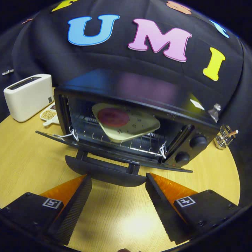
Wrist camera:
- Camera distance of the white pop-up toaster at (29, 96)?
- Around 29.9 centimeters.
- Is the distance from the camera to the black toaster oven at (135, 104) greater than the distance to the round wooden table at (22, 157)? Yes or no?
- No.
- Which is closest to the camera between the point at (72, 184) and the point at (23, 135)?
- The point at (72, 184).
